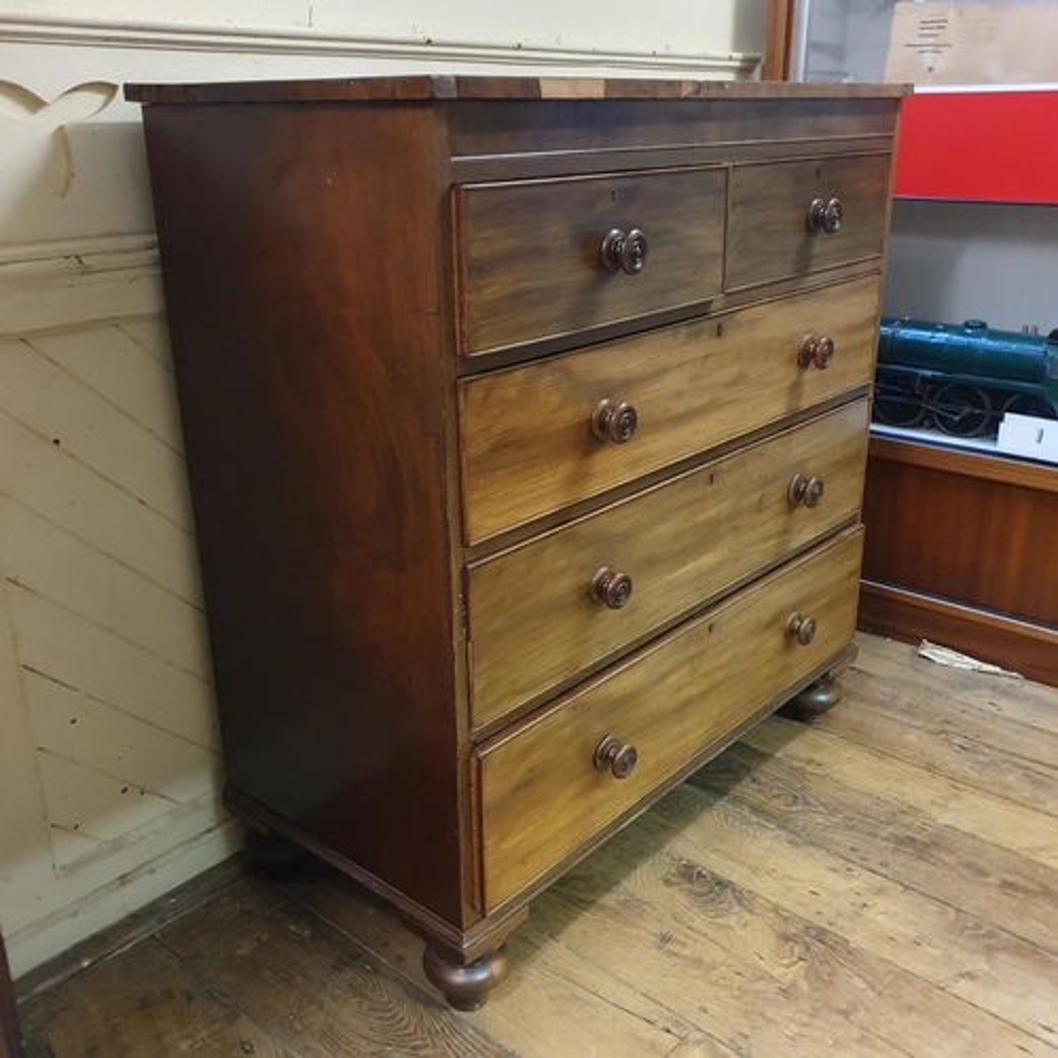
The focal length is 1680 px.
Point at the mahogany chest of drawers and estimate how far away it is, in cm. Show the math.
Position in the image: (517, 451)
Edges: (428, 972), (587, 83)
Apparent size = sqrt((587 - 428)^2 + (972 - 83)^2) = 903 px
Physical size ≈ 126.8 cm
Distance from the camera = focal length * physical size / apparent size = 1680 * 126.8 / 903 = 235.9 cm
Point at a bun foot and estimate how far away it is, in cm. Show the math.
Position in the image: (466, 978)
Edges: (430, 980), (506, 972)
Apparent size = sqrt((506 - 430)^2 + (980 - 972)^2) = 76 px
Physical size ≈ 11.1 cm
Distance from the camera = focal length * physical size / apparent size = 1680 * 11.1 / 76 = 245.4 cm
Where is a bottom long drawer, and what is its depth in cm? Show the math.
Position in the image: (652, 714)
Edges: (483, 845), (860, 557)
Apparent size = sqrt((860 - 483)^2 + (845 - 557)^2) = 474 px
Physical size ≈ 73.3 cm
Distance from the camera = focal length * physical size / apparent size = 1680 * 73.3 / 474 = 259.8 cm
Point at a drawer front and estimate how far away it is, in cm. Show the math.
Position in the image: (663, 396)
Edges: (464, 472), (874, 320)
Apparent size = sqrt((874 - 464)^2 + (472 - 320)^2) = 437 px
Physical size ≈ 62.8 cm
Distance from the camera = focal length * physical size / apparent size = 1680 * 62.8 / 437 = 241.4 cm
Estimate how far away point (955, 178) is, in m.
3.348
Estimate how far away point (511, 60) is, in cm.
291.8
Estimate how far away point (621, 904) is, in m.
2.684
